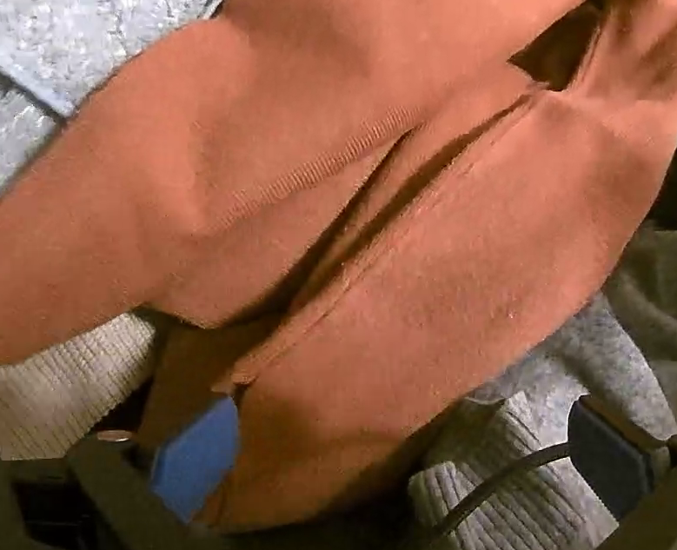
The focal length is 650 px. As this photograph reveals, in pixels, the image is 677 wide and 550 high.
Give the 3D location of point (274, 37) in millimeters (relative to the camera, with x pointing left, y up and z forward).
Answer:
(25, 86, 225)

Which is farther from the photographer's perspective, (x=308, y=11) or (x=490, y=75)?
(x=490, y=75)

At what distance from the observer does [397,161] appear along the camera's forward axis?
9.95 inches

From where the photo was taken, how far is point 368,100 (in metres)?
0.24

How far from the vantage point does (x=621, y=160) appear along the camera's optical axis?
262mm

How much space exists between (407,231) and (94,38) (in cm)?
13.9

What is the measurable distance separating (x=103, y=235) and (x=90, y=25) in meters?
0.08

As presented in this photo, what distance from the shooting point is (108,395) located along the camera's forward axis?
26.4cm

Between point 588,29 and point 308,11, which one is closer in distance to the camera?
point 308,11

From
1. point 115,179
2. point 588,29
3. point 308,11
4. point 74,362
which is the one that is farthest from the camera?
point 588,29

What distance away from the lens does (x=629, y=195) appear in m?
0.26

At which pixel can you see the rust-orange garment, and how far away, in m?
(311, 162), 0.236 m

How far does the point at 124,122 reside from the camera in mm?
201

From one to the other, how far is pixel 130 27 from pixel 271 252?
0.336 feet

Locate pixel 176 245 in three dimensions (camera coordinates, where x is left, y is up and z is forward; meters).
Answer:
(0.054, 0.010, 0.212)

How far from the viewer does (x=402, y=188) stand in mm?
252

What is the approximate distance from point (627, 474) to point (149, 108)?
0.18m

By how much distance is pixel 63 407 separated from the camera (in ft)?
0.84
